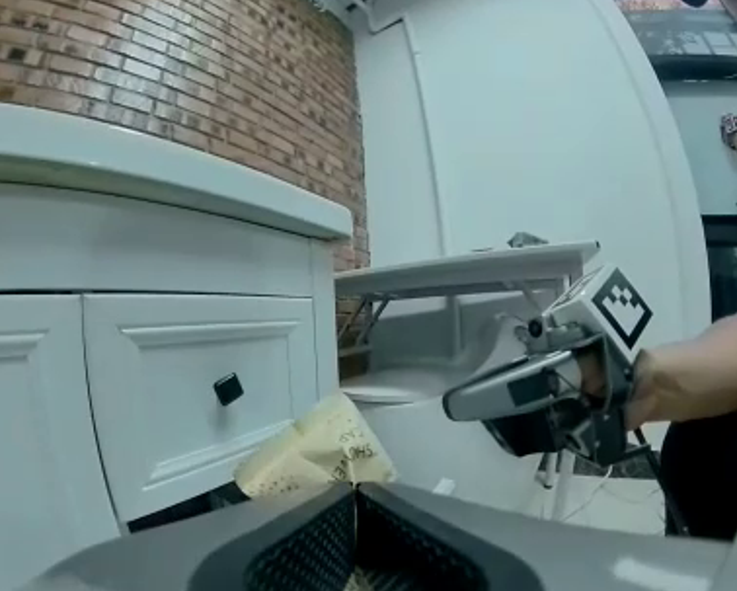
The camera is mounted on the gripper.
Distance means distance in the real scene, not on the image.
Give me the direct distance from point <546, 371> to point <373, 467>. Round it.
0.17m or so.

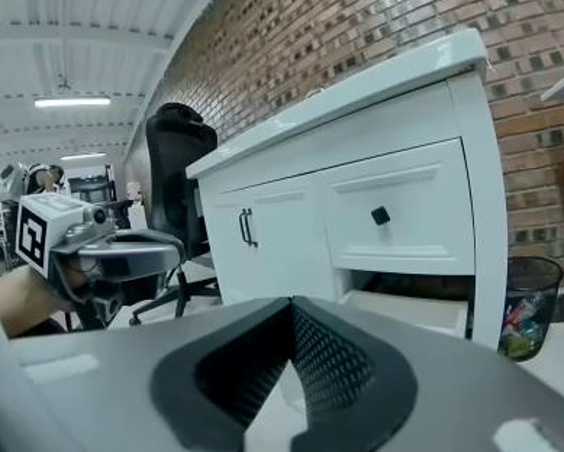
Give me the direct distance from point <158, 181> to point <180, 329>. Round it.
1.07m or so.

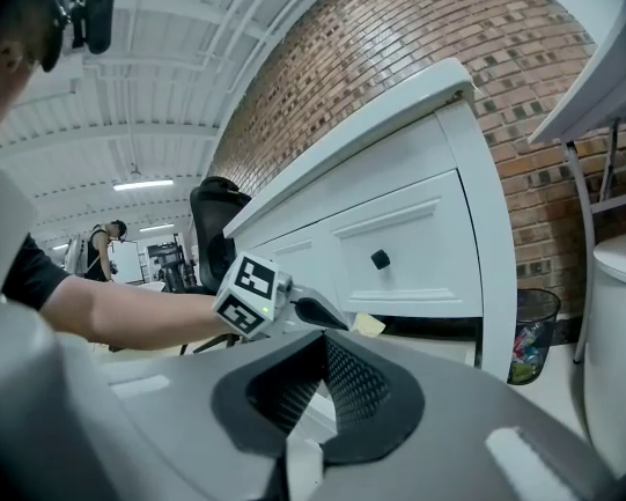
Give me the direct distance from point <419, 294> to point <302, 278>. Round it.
0.31m or so.

